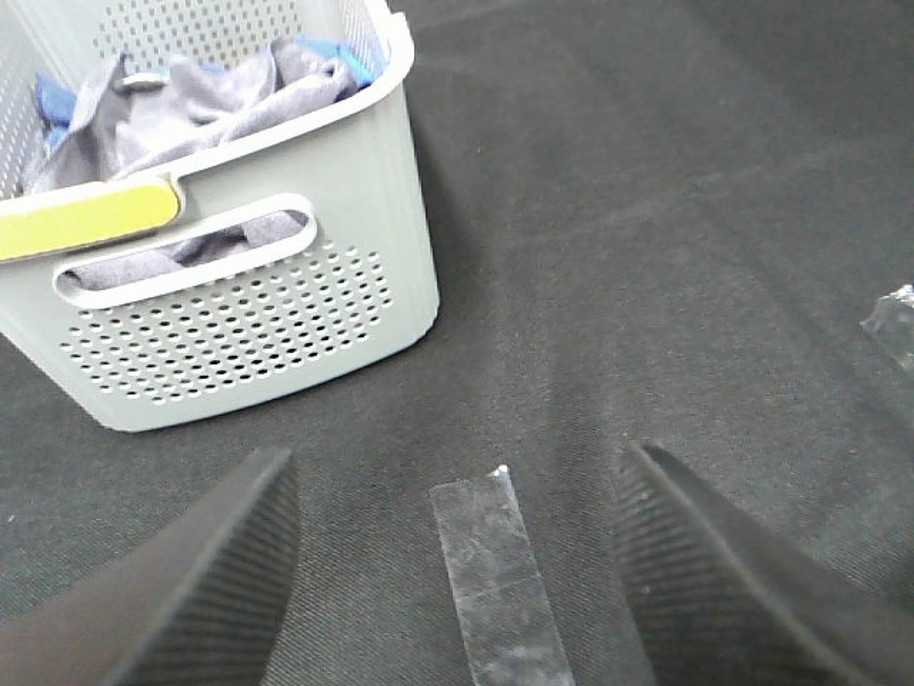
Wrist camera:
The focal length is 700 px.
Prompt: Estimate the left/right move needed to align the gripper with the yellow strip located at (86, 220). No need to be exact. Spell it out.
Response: fifteen centimetres to the left

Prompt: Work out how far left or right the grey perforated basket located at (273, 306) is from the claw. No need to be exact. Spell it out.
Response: nine centimetres to the left

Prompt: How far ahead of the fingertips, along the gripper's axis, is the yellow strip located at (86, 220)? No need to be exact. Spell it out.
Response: nineteen centimetres

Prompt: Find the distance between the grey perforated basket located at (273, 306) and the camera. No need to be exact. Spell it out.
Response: thirty-eight centimetres

